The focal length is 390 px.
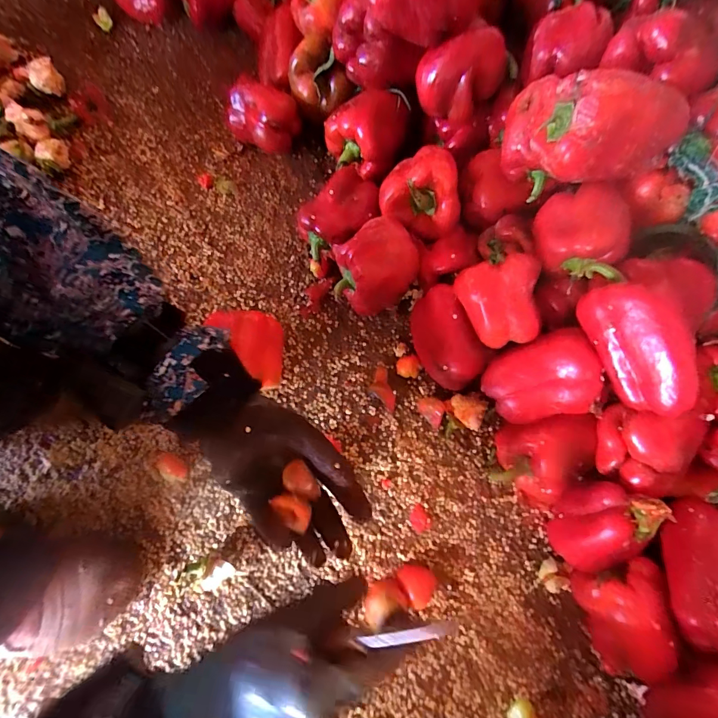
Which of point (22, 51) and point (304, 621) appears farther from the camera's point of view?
point (22, 51)

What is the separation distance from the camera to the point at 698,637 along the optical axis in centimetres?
32.0

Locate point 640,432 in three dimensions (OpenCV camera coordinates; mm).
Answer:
(259, 67, 361)

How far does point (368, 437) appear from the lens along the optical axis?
0.474m

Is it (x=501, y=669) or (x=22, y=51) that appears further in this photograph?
(x=22, y=51)

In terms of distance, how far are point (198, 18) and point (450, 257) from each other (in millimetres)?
625

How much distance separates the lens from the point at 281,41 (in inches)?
24.00

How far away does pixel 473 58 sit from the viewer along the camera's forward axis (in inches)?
17.00

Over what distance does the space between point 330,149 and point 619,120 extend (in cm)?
36.1

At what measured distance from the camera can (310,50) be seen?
1.795ft

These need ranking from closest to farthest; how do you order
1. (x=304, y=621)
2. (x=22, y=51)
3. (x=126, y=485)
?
(x=304, y=621)
(x=126, y=485)
(x=22, y=51)

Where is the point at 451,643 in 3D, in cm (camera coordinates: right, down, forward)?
(9.8, 30.1, 41.6)

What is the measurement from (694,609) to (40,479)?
0.664m

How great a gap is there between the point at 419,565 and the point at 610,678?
22.1 centimetres

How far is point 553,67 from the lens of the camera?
0.432 metres

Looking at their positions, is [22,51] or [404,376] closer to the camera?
[404,376]

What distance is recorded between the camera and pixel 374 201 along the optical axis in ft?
1.597

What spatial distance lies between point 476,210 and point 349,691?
509mm

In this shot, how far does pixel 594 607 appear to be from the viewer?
1.231ft

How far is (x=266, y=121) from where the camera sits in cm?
54.4

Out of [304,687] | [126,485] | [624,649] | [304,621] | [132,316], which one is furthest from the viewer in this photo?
[126,485]

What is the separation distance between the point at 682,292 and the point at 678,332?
12.2 cm

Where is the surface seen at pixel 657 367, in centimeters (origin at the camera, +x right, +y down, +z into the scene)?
(24.4, 0.7, 32.2)
